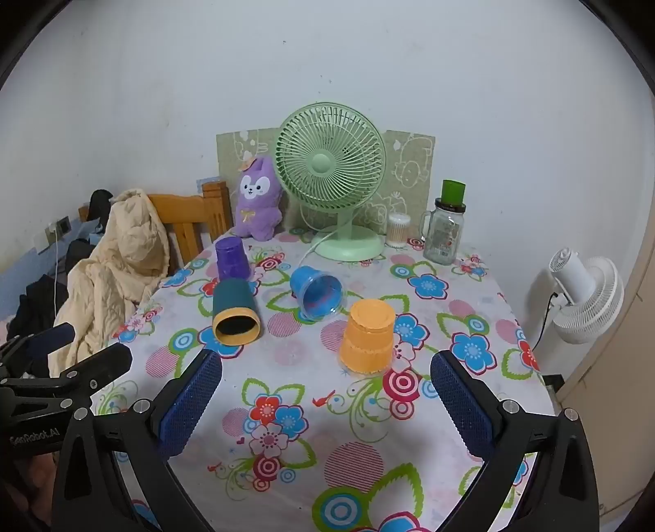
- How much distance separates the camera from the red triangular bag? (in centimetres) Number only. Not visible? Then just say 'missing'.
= missing
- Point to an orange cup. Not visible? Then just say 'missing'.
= [369, 335]
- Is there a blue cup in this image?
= Yep
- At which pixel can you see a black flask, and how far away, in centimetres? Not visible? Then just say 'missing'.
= missing
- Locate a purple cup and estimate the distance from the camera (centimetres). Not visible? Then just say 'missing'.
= [233, 258], 43.9 cm
